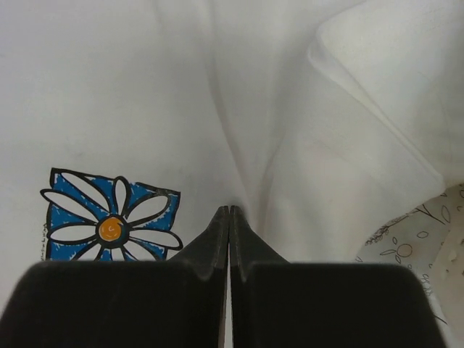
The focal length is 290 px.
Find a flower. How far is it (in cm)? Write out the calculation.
Pixel: (102, 217)
Endpoints: (47, 214), (174, 214)
Size in pixels = 174 - 47 = 127 px
True size ≈ 7.4 cm
Depth = focal length * true size / size in pixels = 290 * 7.4 / 127 = 16.9 cm
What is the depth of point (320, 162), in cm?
14.9
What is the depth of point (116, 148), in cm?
15.3
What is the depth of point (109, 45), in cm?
14.0
